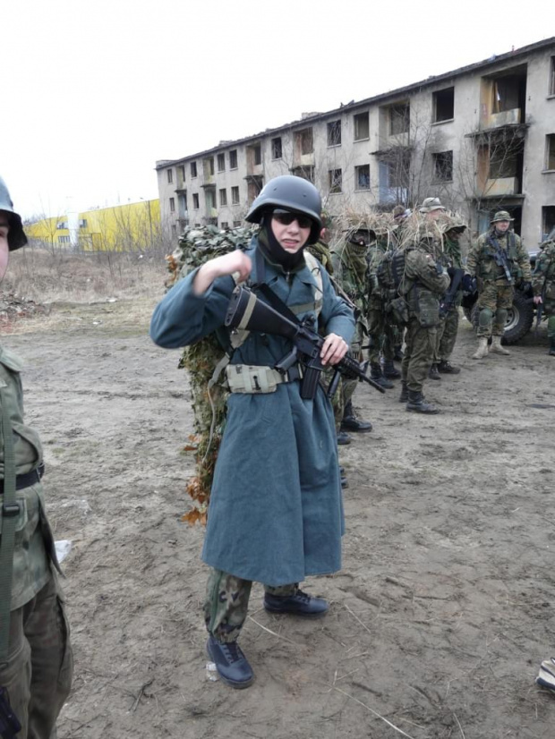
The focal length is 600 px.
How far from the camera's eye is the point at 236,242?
9.27 feet

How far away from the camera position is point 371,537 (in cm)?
370

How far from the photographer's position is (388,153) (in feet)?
92.0

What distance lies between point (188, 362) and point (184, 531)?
1.55 m

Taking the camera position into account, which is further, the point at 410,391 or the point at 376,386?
the point at 410,391

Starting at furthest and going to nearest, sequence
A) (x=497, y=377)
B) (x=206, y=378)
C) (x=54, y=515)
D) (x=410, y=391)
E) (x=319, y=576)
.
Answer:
(x=497, y=377), (x=410, y=391), (x=54, y=515), (x=319, y=576), (x=206, y=378)

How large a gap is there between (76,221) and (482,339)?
158 feet

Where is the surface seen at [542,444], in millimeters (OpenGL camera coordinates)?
(2303, -651, -5242)

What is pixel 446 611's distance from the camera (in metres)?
2.94

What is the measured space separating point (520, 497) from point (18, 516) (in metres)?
3.64

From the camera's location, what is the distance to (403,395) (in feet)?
22.2

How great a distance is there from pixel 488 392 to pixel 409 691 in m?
4.99

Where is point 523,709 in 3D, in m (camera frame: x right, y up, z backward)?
(0.95, -1.32, -2.34)

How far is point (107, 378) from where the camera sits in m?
8.00

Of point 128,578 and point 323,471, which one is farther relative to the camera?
point 128,578

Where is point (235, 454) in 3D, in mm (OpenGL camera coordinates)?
(-160, -324, -2309)

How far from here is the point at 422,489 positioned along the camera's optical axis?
4402mm

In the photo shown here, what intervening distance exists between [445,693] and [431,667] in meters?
0.15

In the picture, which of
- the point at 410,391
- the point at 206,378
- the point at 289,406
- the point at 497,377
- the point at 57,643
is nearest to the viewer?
the point at 57,643

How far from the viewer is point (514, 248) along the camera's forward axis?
8.38 metres

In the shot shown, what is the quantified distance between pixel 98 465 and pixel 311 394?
312cm

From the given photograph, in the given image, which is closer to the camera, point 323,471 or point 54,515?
point 323,471

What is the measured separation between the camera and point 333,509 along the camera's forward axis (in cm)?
243
